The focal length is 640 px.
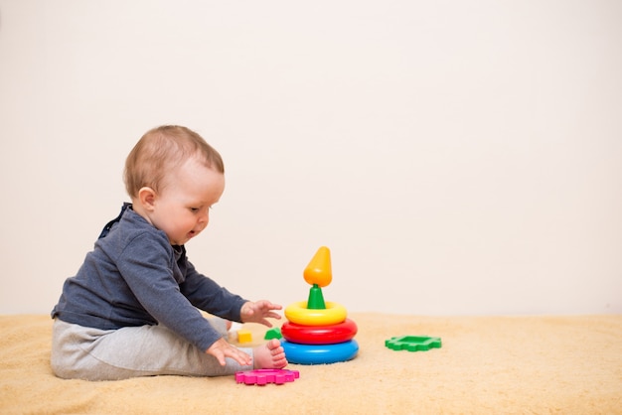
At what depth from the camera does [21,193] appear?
2.03 meters

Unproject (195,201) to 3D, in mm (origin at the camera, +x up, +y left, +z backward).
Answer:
(13, 228, -1258)

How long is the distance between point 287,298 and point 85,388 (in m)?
0.95

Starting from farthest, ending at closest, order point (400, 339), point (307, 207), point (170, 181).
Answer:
point (307, 207) → point (400, 339) → point (170, 181)

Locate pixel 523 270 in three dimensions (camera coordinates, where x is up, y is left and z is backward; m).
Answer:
(-0.20, -0.67, -2.03)

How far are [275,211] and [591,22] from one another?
1.17 m

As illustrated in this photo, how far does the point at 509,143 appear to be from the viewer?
2020 millimetres

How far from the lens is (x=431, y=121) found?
2.01m

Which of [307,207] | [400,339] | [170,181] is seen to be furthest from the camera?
[307,207]

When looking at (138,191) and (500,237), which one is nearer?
(138,191)

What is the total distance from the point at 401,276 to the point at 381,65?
2.20 feet

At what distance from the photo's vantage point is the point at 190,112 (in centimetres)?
200

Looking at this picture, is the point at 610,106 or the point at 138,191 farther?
the point at 610,106

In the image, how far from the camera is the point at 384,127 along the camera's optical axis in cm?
201

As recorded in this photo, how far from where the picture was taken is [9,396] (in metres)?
1.07

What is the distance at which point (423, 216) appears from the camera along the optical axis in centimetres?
202

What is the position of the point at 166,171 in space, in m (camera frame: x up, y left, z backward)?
(0.07, 0.28, -1.25)

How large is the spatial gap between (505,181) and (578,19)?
1.86 feet

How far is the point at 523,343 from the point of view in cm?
155

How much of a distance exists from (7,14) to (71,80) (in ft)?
0.95

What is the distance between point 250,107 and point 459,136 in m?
0.66

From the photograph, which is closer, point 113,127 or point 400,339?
point 400,339

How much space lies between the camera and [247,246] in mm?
2000
